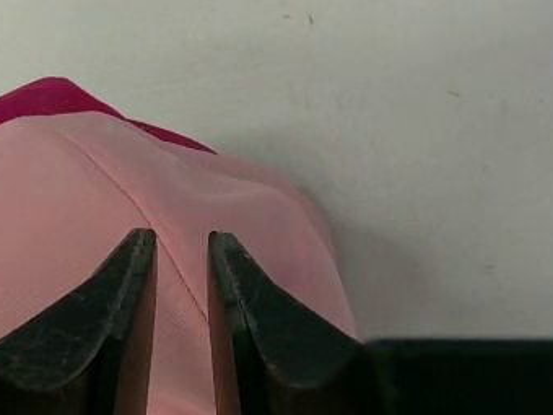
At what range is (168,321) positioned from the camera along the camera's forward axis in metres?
0.173

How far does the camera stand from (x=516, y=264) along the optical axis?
37.8cm

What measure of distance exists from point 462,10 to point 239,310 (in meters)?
0.356

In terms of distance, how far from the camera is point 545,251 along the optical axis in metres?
0.375

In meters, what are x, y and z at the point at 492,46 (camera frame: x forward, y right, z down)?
(0.395, 0.127, -0.096)

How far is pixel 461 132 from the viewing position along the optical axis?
394 mm

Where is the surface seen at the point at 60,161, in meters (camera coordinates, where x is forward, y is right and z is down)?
(0.194, -0.067, -0.014)

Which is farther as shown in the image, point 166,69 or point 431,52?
point 166,69

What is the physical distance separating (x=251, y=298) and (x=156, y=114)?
37.1 cm

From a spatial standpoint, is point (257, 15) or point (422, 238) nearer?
point (422, 238)

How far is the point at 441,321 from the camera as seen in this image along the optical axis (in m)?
0.385

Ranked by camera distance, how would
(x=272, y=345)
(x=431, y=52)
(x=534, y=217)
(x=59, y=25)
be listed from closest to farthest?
(x=272, y=345)
(x=534, y=217)
(x=431, y=52)
(x=59, y=25)

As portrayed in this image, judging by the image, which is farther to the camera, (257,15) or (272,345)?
(257,15)

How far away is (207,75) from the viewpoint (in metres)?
0.444

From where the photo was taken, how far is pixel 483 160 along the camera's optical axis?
38.8 centimetres

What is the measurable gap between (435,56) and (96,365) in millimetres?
370

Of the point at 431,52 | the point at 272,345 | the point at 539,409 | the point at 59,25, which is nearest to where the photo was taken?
the point at 539,409

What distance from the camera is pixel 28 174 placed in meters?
0.191

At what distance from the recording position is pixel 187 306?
0.175 m

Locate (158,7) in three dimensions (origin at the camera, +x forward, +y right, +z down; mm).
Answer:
(463, -88, -150)

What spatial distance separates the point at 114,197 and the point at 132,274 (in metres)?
0.084

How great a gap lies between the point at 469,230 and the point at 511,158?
0.047 meters

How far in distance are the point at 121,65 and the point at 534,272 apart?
305 mm
